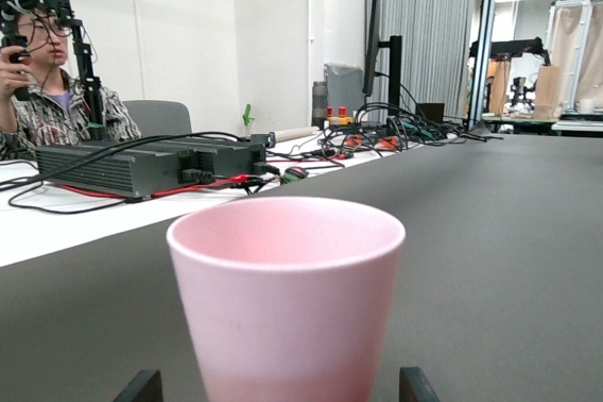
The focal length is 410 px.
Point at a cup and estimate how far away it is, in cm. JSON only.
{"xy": [286, 279], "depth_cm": 10.0}
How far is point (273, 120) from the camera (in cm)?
282.5
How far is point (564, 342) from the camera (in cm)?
21.6
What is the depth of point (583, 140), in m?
1.347
